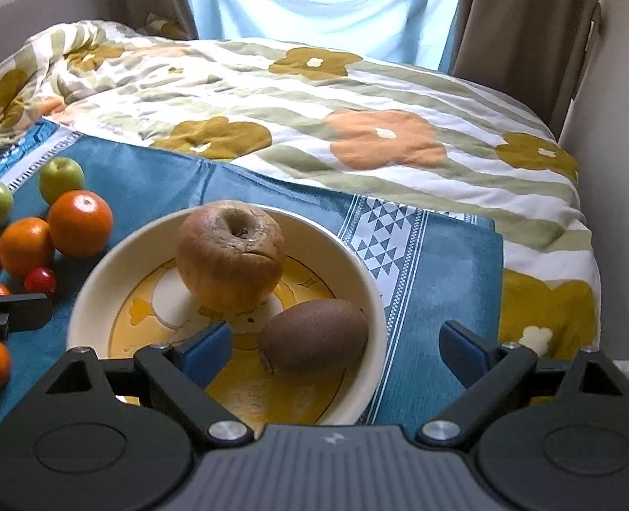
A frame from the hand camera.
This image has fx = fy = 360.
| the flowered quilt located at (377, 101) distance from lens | 87.9cm |
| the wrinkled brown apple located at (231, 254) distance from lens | 20.0cm |
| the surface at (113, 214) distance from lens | 31.0cm |
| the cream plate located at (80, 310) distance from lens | 20.0cm |
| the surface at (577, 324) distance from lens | 42.7cm |
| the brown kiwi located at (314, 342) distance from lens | 19.4cm |
